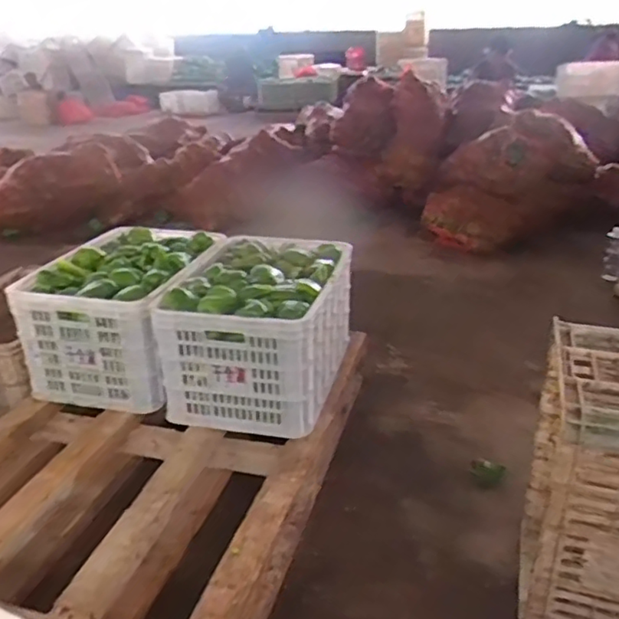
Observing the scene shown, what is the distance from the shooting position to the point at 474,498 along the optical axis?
132.3 centimetres

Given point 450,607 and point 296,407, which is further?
point 296,407

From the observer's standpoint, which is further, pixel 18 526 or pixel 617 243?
pixel 617 243

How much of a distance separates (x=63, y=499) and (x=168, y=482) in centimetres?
22.1

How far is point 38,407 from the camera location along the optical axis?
1.45m

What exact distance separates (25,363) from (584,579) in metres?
1.24

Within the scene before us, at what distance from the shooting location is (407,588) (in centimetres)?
113.5

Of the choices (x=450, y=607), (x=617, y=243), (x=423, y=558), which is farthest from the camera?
(x=617, y=243)

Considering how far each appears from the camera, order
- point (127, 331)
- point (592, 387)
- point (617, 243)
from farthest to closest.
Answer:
point (617, 243) > point (127, 331) > point (592, 387)

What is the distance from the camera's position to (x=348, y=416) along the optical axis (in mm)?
1634

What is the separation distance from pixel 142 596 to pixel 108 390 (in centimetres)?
49.2

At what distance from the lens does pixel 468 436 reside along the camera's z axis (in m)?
1.58

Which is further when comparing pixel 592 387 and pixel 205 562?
pixel 205 562

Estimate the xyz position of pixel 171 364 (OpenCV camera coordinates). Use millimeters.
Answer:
(-299, 119, 1328)

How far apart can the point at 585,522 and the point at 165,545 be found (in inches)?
30.77

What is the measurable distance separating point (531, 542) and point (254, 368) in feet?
2.12

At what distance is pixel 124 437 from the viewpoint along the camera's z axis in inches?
55.70

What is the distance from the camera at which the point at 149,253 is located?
155.8 cm

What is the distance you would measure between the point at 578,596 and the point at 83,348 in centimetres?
108.2

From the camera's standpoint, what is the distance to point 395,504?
4.403ft

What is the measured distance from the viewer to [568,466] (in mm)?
822

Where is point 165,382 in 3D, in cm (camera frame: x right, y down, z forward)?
(-31.9, 16.2, 135.0)

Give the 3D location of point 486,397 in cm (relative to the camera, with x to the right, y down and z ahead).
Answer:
(51.8, 25.8, 178.3)
